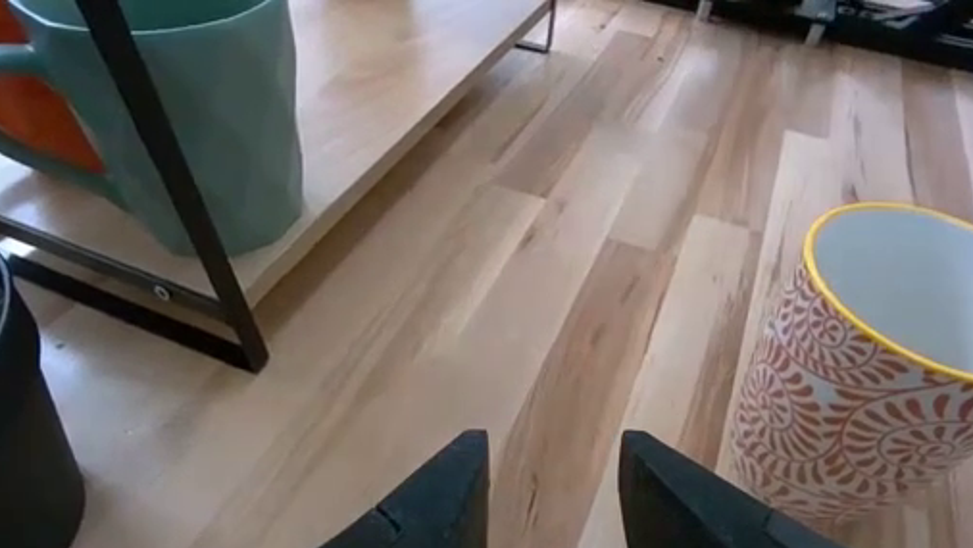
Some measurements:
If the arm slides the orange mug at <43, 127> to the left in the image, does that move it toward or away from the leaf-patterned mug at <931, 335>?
Away from

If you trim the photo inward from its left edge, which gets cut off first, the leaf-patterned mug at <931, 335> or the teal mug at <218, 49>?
The teal mug

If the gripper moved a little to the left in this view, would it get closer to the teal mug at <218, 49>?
Yes

